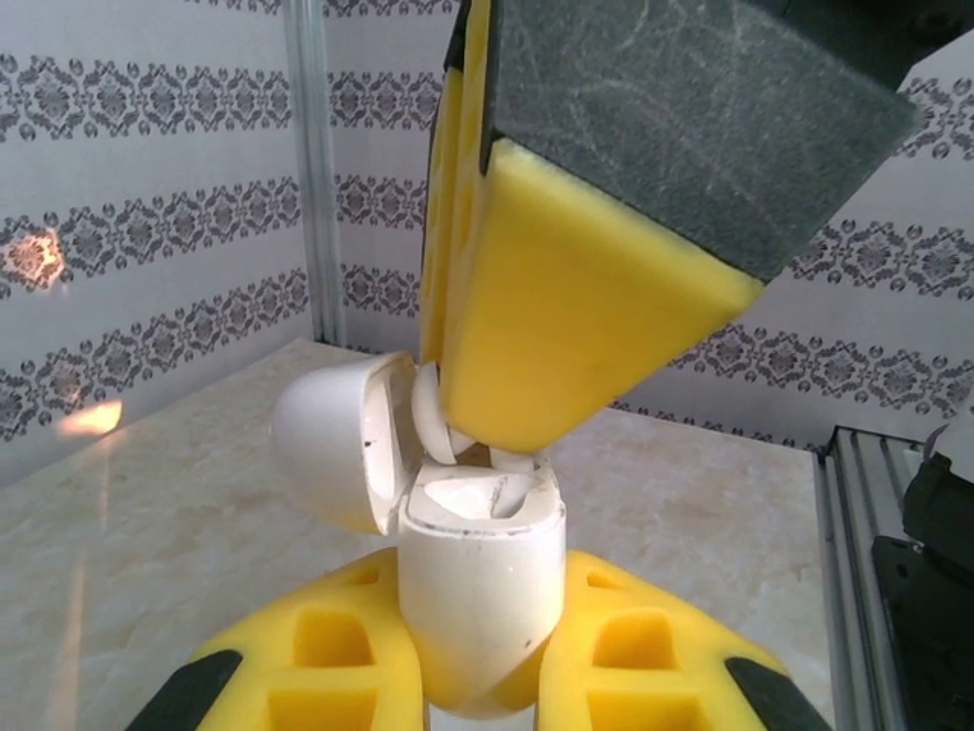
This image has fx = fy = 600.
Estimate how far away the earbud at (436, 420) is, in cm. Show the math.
Actual size ~ 1.3 cm
Opposite edges: (415, 378), (456, 459)
Apparent size = sqrt((456 - 415)**2 + (459 - 378)**2) = 91 px
Distance = focal length * actual size / apparent size = 600 * 1.3 / 91 = 8.6 cm
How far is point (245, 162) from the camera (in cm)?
77.2
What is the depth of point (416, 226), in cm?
84.5
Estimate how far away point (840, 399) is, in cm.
68.8
